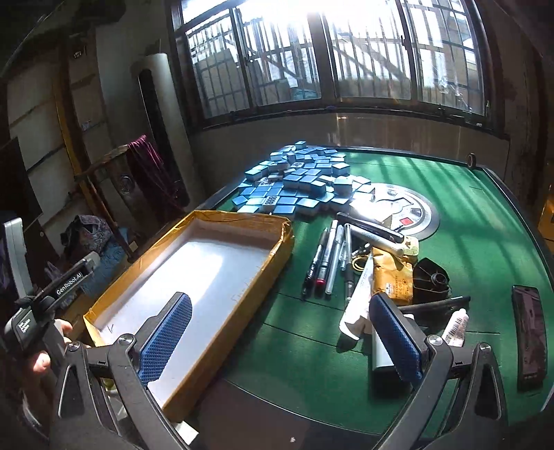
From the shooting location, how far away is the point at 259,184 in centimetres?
56.3

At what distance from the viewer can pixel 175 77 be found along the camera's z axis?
1.45 metres

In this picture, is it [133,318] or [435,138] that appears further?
[435,138]

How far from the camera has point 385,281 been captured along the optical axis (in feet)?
0.72

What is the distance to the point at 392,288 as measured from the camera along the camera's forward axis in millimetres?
211

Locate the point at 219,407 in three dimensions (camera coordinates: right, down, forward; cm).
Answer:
(-6.3, 18.5, 16.4)

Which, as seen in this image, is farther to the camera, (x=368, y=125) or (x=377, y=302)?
(x=368, y=125)

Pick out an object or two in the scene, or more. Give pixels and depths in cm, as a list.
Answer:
- cardboard tray (280,242): 29.2 cm

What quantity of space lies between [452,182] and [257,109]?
1.54 m

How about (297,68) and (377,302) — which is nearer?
(377,302)

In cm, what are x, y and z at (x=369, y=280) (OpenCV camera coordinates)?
(11.4, 5.8, 24.6)

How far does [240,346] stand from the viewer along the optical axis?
0.753 ft

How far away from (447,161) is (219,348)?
88.2 centimetres

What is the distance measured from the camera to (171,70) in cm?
140.2

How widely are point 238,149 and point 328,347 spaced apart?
65.95 inches

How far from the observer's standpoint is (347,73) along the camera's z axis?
1156 mm

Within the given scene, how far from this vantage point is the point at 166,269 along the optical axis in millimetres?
346

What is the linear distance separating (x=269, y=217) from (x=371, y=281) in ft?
0.61
